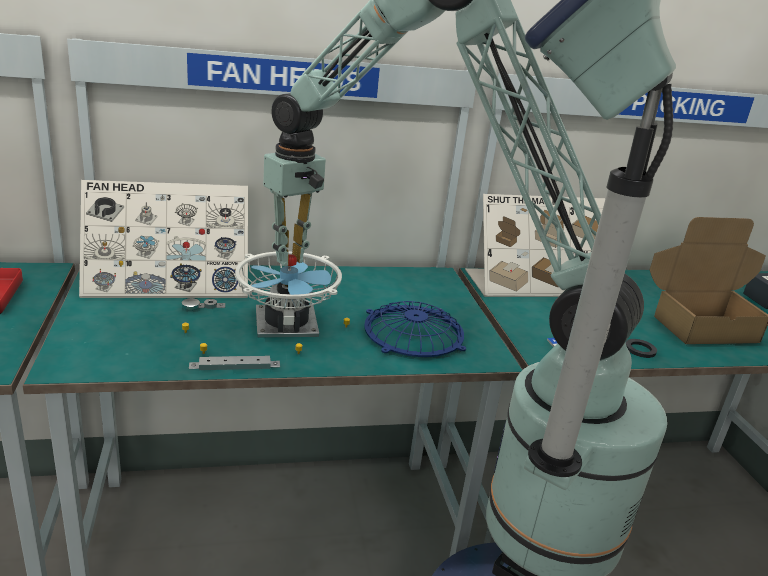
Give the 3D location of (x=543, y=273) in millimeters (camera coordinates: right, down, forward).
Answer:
(477, -43, 1984)

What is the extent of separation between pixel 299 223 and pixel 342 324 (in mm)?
291

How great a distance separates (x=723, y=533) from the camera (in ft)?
7.438

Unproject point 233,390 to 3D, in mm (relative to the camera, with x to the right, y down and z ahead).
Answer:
(-495, 337, 2182)

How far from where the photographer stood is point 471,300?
75.29 inches

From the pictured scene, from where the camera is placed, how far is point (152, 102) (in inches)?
68.41

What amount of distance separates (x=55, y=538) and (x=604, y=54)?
1.983m

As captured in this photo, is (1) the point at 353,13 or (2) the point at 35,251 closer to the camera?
(1) the point at 353,13

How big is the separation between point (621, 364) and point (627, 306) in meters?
0.126

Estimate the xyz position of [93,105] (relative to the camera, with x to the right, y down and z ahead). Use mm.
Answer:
(-750, -471, 1713)

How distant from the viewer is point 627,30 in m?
0.793

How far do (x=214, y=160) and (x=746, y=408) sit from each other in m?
2.188

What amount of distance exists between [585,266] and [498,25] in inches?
17.13

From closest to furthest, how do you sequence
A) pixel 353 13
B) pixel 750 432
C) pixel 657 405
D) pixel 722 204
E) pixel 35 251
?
pixel 657 405
pixel 353 13
pixel 35 251
pixel 722 204
pixel 750 432

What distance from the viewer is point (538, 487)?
124.6 cm

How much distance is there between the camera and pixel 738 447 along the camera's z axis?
2.627 m

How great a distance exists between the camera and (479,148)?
1.972 meters

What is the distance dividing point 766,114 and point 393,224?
1225 mm

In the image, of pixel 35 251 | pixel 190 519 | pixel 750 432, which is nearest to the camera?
pixel 35 251

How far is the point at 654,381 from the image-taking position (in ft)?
8.310

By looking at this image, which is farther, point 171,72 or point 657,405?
point 171,72

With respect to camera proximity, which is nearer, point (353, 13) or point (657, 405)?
point (657, 405)

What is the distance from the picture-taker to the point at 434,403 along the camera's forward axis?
2372mm
